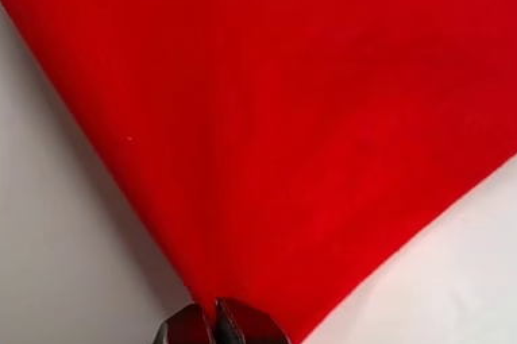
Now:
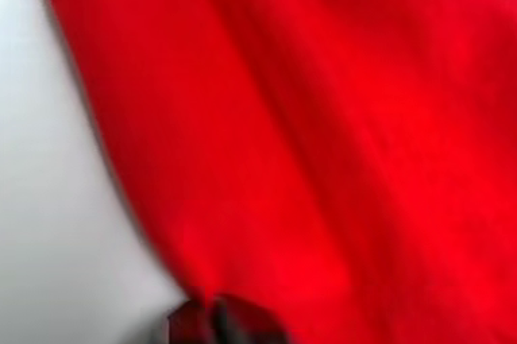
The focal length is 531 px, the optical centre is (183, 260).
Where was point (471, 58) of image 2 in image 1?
out of view
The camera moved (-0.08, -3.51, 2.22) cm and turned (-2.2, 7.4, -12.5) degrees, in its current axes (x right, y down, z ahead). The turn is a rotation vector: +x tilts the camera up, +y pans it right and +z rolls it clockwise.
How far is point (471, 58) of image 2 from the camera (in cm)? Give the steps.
In image 1: out of view, so can't triangulate
Depth by eye ≈ 11.5 cm
